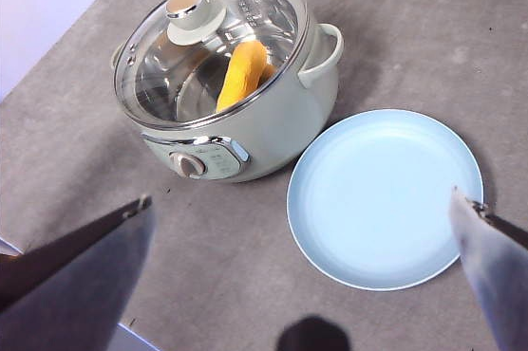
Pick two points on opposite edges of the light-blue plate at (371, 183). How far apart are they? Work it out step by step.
Actual size ≈ 19.6 cm
Edge pixels: (346, 284), (418, 114)
Apparent size = √((418 − 346)² + (284 − 114)²) = 185 px
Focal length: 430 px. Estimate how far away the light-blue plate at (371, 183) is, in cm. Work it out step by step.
Depth = focal length × actual size / apparent size = 430 × 19.6 / 185 = 45.6 cm
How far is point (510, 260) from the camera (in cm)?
10.3
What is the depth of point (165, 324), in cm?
45.5
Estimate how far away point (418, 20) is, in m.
0.582
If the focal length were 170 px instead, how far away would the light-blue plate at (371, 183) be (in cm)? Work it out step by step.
Depth = focal length × actual size / apparent size = 170 × 19.6 / 185 = 18.0 cm
